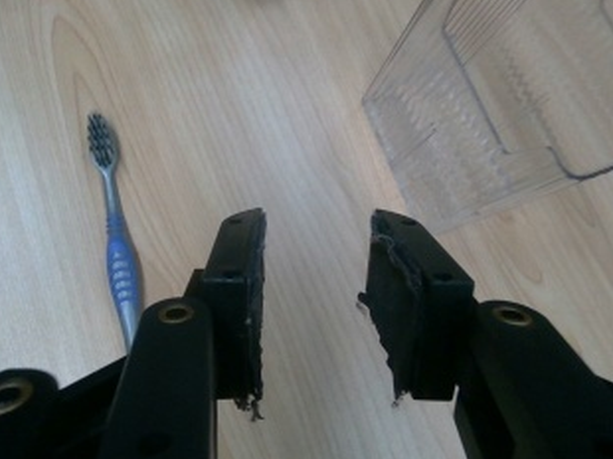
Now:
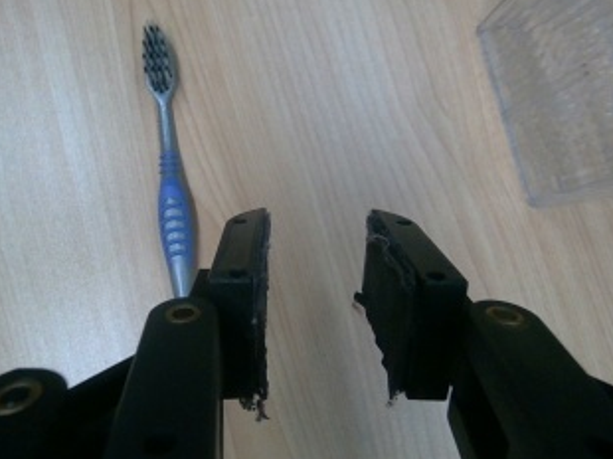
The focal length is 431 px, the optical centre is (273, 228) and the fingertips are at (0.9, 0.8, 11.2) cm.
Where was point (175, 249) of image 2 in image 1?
[123, 295]
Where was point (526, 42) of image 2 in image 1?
[402, 108]
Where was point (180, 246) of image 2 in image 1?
[128, 292]
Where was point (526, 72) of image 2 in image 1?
[405, 130]
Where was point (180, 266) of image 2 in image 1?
[128, 309]
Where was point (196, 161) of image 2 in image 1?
[138, 221]
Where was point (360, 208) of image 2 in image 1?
[282, 249]
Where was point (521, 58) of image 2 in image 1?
[396, 119]
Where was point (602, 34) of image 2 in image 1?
[456, 98]
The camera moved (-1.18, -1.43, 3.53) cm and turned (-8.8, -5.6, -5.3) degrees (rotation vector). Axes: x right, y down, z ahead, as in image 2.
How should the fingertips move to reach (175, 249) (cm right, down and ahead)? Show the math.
Same point in image 1: (123, 295)
Lens distortion: small
With the camera's turn undone = (123, 295) rotated by (8.8, 5.6, 5.3) degrees = (168, 216)
Parallax in y = 216 − 249 = -33 px
Pixels from centre = 216 − 228 = -12 px
Depth = (focal length × move down − pixels from centre × move ahead) ÷ parallax = (431 × (-1.43) − (-12) × 3.53) ÷ (-33) = (-616.33 − (-42.36)) ÷ (-33) = -573.97 ÷ (-33) = 17.4 cm
Right of the camera = (x − centre x) × depth ÷ focal length = (175 − 273) × 17.4 ÷ 431 = -4.0 cm
Down from the camera = (y − centre y) × depth ÷ focal length = (249 − 228) × 17.4 ÷ 431 = 0.8 cm
From the fingertips = (right, down, depth) − fingertips = (-4.0, 0.8, 17.4) − (0.9, 0.8, 11.2) = (-4.9, 0.0, 6.2) cm
Between the fingers? no
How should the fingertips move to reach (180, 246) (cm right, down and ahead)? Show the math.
Same point in image 1: (128, 292)
Lens distortion: small
With the camera's turn undone = (128, 292) rotated by (8.8, 5.6, 5.3) degrees = (173, 213)
Parallax in y = 213 − 246 = -33 px
Pixels from centre = 213 − 228 = -15 px
Depth = (focal length × move down − pixels from centre × move ahead) ÷ parallax = (431 × (-1.43) − (-15) × 3.53) ÷ (-33) = (-616.33 − (-52.95)) ÷ (-33) = -563.38 ÷ (-33) = 17.1 cm
Right of the camera = (x − centre x) × depth ÷ focal length = (180 − 273) × 17.1 ÷ 431 = -3.7 cm
Down from the camera = (y − centre y) × depth ÷ focal length = (246 − 228) × 17.1 ÷ 431 = 0.7 cm
From the fingertips = (right, down, depth) − fingertips = (-3.7, 0.7, 17.1) − (0.9, 0.8, 11.2) = (-4.6, -0.1, 5.9) cm
Between the fingers? no
